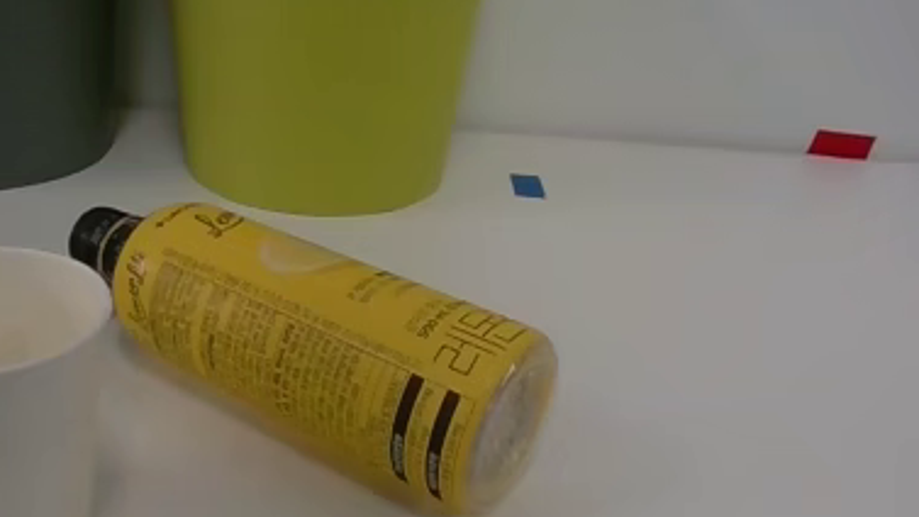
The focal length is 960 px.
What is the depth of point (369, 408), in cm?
30.2
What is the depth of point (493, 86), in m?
0.672
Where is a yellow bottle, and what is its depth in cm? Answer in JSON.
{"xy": [425, 398], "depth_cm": 29.0}
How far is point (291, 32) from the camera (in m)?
0.478
